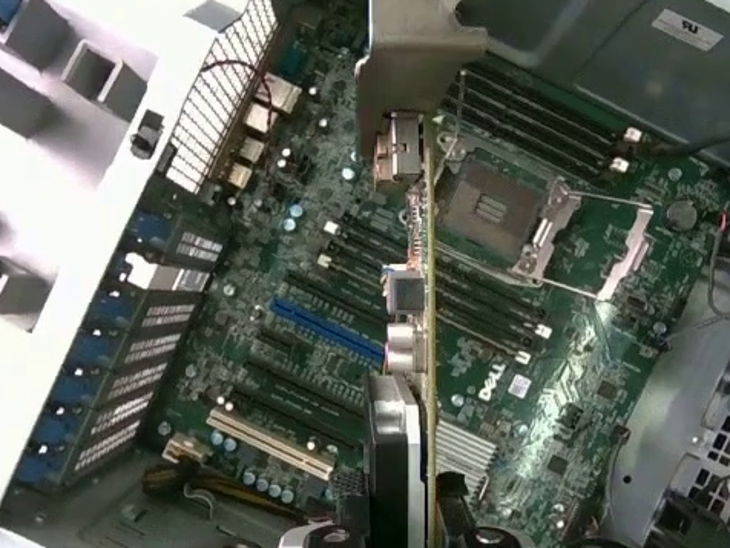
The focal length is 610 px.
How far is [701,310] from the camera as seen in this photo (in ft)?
1.299

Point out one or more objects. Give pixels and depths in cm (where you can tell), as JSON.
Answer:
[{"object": "gpu", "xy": [427, 318]}, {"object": "bracket", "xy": [416, 33]}, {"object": "motherboard", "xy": [341, 241], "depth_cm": 38.9}]

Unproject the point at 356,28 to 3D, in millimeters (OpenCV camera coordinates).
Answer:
(-5, -158, 399)

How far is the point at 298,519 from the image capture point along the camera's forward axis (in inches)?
14.91

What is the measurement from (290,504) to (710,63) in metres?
0.346

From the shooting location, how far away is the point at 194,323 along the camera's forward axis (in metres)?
0.392

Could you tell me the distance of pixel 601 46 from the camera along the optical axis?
338 millimetres

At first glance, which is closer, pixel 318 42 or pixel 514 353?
pixel 514 353

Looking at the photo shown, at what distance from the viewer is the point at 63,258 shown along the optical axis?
409 millimetres

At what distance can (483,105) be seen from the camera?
15.51 inches

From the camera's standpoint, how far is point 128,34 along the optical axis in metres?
0.420

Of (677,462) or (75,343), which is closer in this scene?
(75,343)

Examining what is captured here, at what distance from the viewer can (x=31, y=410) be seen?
9.49 inches

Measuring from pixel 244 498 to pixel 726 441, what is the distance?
12.40 inches

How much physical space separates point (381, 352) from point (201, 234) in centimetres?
13.5

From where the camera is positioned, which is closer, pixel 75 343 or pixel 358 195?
pixel 75 343

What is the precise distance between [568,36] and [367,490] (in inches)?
11.80

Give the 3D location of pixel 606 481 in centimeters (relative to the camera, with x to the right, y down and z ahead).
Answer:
(14.8, 12.7, 36.1)
